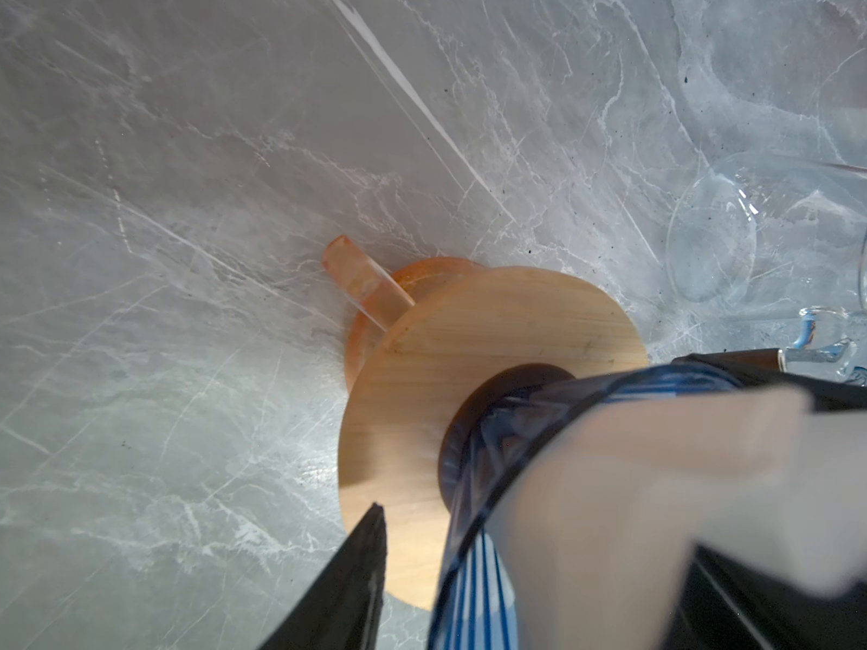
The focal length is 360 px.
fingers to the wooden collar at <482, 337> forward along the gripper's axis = 0.036 m
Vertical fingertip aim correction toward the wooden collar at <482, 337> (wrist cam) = up
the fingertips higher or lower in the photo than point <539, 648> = higher
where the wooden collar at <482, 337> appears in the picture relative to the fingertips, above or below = above
